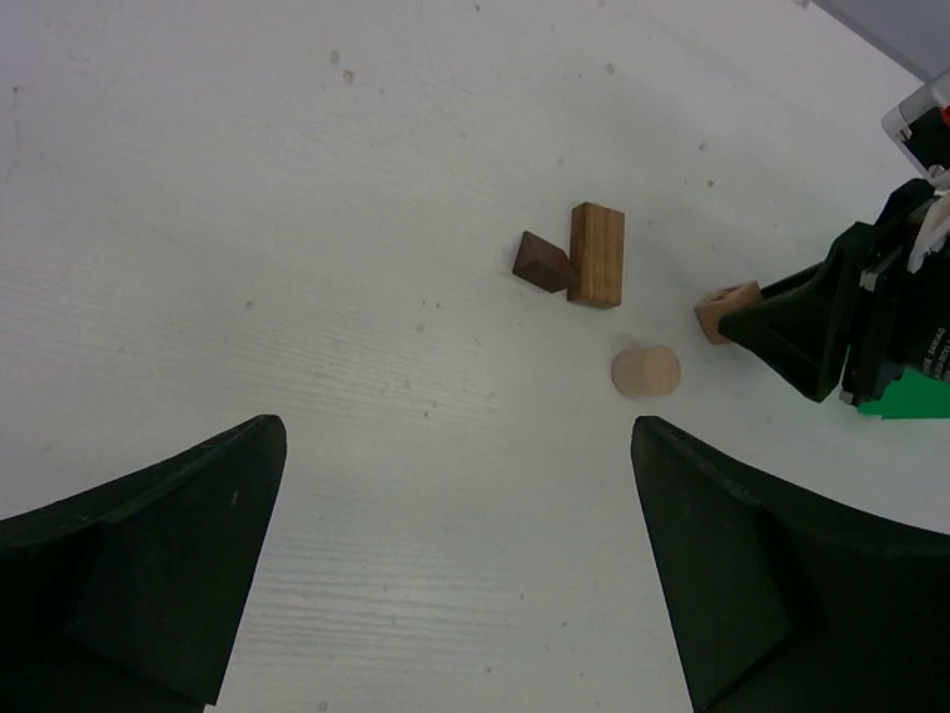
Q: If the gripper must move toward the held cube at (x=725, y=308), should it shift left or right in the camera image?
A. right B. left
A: A
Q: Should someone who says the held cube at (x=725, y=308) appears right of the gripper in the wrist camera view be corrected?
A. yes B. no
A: B
